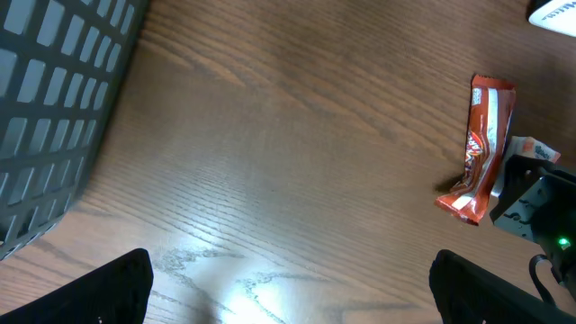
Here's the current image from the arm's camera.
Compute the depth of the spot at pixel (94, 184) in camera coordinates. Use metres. Looks like 0.320 metres.
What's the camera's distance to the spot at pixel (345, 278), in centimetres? Looks like 35.2 centimetres.
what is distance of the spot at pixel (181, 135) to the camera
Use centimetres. Depth: 32.3 centimetres.
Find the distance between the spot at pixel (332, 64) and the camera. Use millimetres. Estimated at 329 millimetres.
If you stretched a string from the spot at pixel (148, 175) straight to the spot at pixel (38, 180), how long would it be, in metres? Roughly 0.115 metres.
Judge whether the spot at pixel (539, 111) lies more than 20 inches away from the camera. no
